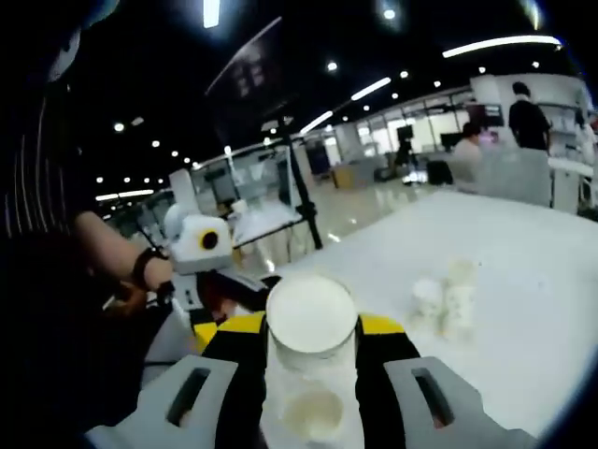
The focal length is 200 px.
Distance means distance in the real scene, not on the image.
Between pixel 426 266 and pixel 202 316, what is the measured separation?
1.687 ft

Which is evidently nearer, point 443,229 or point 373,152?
point 443,229

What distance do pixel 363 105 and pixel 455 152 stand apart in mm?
4201

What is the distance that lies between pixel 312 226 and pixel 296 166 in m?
0.274

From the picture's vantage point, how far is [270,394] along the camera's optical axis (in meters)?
0.247

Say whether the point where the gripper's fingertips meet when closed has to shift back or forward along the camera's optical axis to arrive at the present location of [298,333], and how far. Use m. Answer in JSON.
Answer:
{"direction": "back", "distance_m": 0.034}

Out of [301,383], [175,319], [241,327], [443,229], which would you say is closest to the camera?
[241,327]

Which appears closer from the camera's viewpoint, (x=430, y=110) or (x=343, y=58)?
(x=343, y=58)

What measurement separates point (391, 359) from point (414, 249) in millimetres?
572

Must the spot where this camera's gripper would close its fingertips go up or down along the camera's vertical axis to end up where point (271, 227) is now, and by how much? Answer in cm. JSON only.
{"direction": "up", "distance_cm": 5.6}

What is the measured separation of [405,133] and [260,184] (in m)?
4.070

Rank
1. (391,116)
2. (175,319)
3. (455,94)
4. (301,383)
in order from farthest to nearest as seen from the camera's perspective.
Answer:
(391,116) > (455,94) > (175,319) > (301,383)

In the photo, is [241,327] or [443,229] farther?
[443,229]

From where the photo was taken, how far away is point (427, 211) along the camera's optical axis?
2.582ft

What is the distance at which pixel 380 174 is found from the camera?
15.990ft

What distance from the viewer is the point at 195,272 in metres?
0.206

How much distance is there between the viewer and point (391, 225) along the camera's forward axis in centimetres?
76.9

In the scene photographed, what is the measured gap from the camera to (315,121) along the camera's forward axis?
16.059 feet

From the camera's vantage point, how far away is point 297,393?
0.242 meters

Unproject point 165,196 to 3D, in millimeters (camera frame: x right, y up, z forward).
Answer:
(-4241, 917, 4701)

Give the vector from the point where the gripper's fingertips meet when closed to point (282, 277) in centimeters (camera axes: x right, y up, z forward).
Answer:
(-9.4, -9.8, 47.3)

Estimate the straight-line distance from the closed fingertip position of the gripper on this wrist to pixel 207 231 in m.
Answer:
0.157

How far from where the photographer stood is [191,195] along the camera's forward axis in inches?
198.35

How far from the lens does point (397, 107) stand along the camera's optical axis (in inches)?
171.10

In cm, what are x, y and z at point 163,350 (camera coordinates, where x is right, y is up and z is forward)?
(-24.3, -20.5, 21.6)

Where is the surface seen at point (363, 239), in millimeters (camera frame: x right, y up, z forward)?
(202, -45, 729)

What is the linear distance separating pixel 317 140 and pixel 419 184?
2920mm
